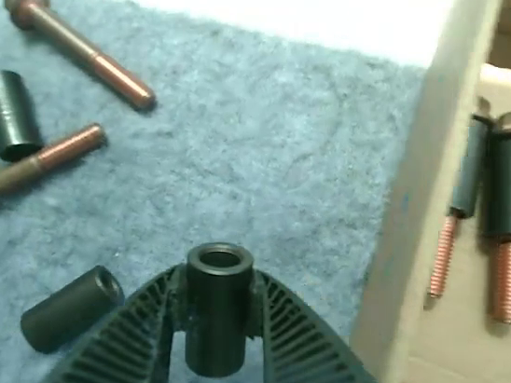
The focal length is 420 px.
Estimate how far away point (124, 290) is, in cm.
16.7
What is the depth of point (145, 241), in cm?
17.0
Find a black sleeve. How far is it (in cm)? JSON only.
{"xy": [218, 325], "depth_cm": 11.6}
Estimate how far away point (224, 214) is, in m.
0.170
